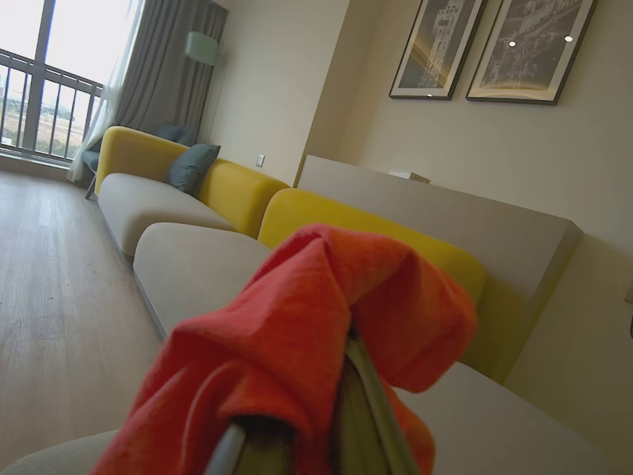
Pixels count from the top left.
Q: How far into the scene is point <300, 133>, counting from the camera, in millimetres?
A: Around 2041 millimetres.
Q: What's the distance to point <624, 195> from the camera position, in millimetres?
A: Around 1110 millimetres.
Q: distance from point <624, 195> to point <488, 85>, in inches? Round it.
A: Around 29 inches.
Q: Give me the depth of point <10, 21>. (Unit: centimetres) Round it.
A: Around 232 centimetres.
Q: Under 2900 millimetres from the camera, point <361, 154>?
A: Yes.
